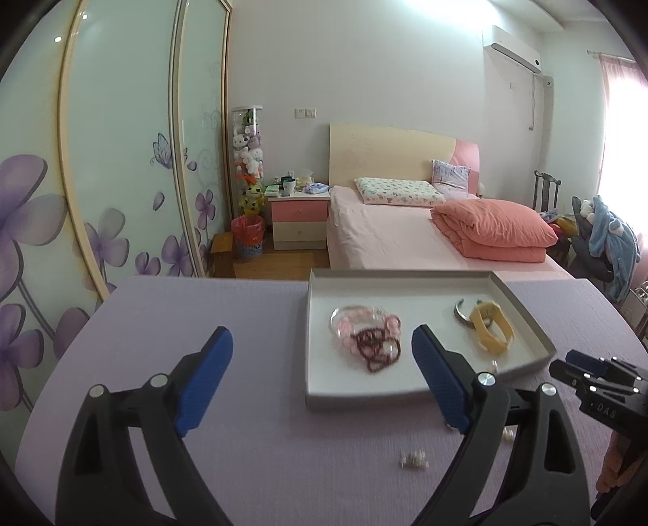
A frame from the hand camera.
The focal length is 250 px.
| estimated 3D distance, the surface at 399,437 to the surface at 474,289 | 0.3 m |
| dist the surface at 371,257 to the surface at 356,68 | 1.7 m |
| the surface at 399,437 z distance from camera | 0.2 m |
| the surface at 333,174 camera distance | 2.0 m |
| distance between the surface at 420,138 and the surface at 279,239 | 1.5 m |
